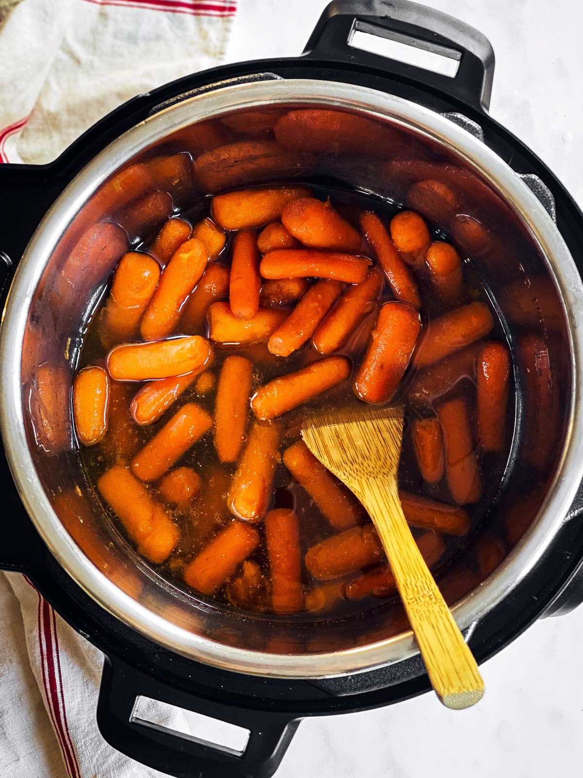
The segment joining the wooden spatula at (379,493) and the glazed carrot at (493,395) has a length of 3.2 inches.
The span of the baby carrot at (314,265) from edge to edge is 0.5 inches.
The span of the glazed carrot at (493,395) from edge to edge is 0.6 inches.
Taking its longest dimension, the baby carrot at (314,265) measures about 1.9 inches.
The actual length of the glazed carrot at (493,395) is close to 2.0 inches.
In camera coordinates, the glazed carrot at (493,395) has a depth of 18.8 inches.
